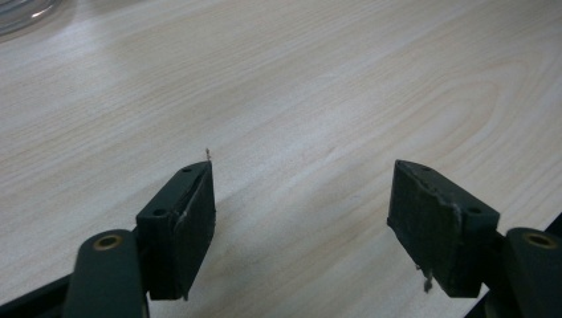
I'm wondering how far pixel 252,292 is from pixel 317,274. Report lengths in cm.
2.5 cm
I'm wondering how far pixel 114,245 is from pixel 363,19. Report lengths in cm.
16.7 cm
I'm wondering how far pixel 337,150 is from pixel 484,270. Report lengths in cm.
7.6 cm
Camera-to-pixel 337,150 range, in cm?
13.2 cm
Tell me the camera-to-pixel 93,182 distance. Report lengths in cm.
11.6 cm
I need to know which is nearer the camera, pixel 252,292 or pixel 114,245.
pixel 114,245
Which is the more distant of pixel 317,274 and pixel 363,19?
pixel 363,19
